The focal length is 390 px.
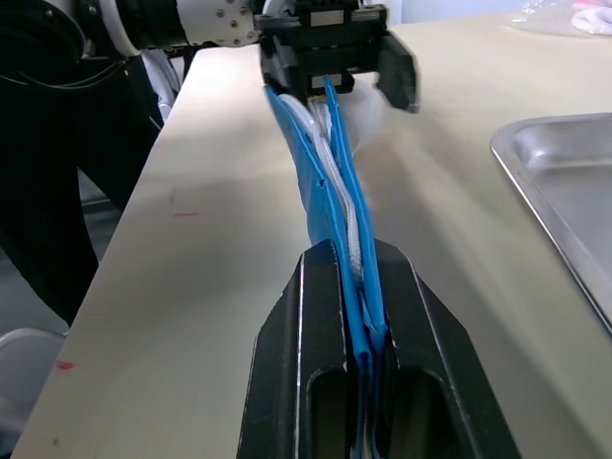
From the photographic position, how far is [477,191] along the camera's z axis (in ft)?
0.738

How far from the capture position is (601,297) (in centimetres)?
15.3

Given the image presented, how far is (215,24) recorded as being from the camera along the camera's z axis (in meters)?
0.279

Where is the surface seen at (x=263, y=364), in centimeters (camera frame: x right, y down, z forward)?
(-0.7, 2.1, 6.1)

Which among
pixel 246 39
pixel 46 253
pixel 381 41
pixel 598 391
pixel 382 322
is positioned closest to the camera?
pixel 382 322

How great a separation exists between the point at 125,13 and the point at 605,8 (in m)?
0.574

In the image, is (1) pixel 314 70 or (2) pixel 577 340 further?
(1) pixel 314 70

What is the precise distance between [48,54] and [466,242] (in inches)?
11.84

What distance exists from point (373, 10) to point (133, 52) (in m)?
0.180

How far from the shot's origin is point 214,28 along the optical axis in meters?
0.282

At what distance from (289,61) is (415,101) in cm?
7.3

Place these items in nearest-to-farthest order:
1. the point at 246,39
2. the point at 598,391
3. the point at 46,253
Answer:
1. the point at 598,391
2. the point at 246,39
3. the point at 46,253

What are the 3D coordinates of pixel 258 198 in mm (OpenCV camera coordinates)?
(-31, -20, 251)

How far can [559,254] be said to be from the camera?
0.583ft

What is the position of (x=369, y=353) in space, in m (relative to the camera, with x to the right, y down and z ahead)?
(0.010, 0.020, 0.062)

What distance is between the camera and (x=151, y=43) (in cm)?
28.4

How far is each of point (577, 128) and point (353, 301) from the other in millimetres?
261

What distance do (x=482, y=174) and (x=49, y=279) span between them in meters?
0.900

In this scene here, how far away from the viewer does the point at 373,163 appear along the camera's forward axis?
0.263 meters

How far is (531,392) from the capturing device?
0.421 feet

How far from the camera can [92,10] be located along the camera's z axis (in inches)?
10.07

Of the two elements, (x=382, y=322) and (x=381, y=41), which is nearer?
(x=382, y=322)

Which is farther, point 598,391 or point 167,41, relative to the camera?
point 167,41
